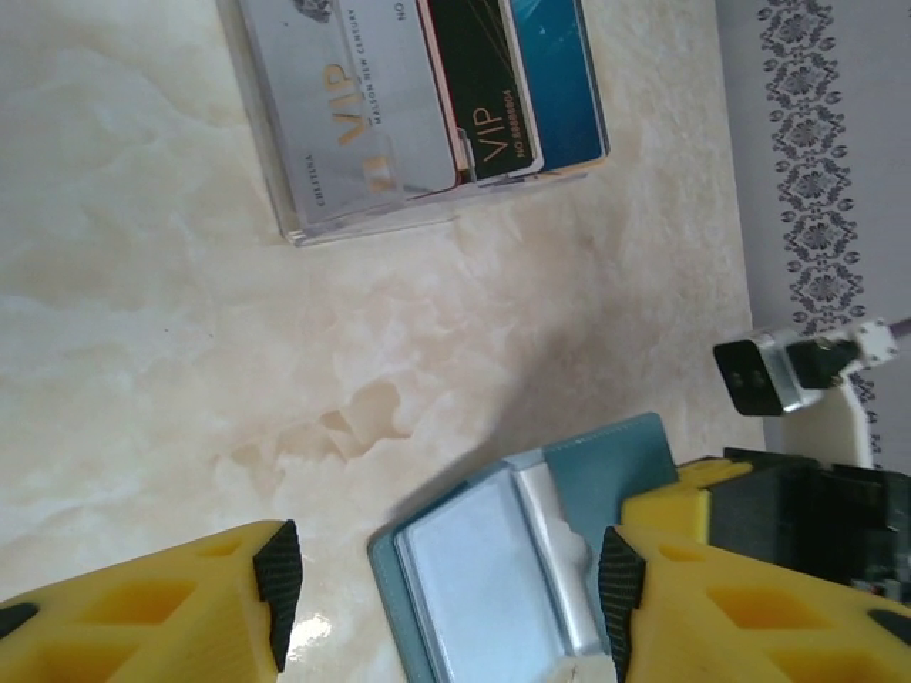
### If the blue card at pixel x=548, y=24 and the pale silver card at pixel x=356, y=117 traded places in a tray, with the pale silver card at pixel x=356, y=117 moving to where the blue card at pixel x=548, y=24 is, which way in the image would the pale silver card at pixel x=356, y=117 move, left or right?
Right

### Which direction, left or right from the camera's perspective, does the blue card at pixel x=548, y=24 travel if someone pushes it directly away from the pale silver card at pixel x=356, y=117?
Right

